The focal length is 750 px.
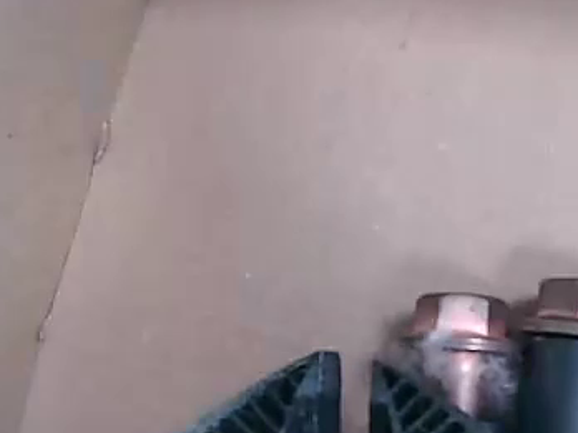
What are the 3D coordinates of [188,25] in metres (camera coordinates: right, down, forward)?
(-0.024, -0.047, 0.196)

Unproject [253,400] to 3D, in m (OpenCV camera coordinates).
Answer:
(-0.006, 0.030, 0.121)

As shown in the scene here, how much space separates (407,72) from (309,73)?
24mm

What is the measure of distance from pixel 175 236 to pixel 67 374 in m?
0.041

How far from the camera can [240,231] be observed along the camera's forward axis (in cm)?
17.7

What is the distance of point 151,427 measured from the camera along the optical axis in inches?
6.72

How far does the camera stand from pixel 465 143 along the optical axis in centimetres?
16.6

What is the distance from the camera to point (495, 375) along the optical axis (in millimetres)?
134

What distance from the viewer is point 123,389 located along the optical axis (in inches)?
6.92

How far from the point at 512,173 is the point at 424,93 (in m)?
0.028

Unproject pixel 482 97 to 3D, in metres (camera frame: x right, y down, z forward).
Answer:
(0.044, -0.027, 0.167)

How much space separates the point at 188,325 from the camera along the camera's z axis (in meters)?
0.175

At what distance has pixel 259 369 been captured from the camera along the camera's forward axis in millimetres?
166

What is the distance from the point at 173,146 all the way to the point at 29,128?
0.032 m

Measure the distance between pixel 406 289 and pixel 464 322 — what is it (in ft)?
0.085

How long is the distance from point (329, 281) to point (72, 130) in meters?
0.070

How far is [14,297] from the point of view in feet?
0.575

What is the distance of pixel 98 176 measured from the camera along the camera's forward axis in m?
0.193
